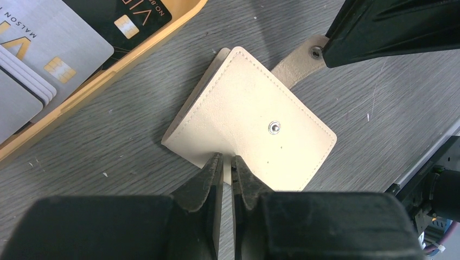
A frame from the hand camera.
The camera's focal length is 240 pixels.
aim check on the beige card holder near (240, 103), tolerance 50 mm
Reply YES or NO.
YES
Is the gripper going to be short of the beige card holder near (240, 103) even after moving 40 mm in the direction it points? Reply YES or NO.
NO
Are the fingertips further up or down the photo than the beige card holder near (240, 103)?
down
